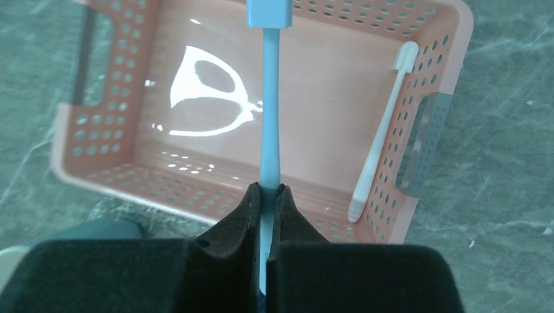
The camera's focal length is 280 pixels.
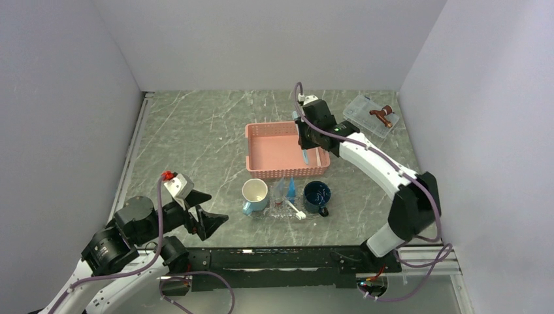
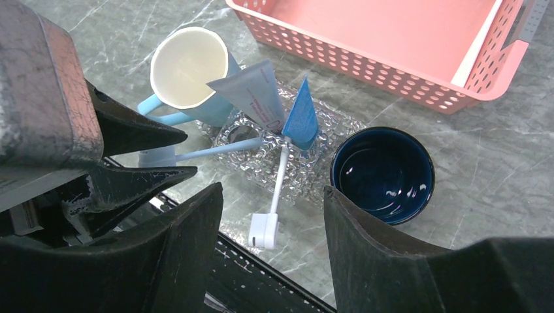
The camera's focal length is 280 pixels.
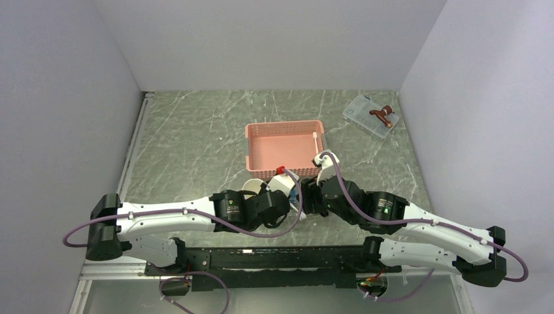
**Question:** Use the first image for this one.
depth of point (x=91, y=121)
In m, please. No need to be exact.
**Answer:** Around 0.26 meters.

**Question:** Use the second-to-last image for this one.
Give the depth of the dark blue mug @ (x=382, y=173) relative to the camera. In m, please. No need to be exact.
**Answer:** It's roughly 0.32 meters from the lens.

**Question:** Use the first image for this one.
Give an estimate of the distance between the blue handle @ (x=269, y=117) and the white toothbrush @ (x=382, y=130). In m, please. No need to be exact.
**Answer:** Somewhere around 0.19 meters.

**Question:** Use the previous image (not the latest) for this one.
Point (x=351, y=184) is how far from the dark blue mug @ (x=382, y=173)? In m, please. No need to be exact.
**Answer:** It comes to 0.04 meters.

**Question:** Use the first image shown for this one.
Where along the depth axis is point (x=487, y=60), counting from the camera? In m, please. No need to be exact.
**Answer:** Estimated at 0.28 meters.

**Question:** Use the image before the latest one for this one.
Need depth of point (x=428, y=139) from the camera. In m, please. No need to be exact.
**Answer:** 0.33 meters.

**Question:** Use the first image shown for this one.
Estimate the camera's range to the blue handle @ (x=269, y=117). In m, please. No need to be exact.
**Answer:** Depth: 0.12 meters.

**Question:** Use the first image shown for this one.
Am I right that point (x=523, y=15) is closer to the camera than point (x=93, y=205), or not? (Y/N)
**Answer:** Y

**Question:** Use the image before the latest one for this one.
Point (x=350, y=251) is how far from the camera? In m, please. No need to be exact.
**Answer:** Roughly 0.09 meters from the viewpoint.

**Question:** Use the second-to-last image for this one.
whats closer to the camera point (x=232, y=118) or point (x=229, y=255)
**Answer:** Point (x=232, y=118).

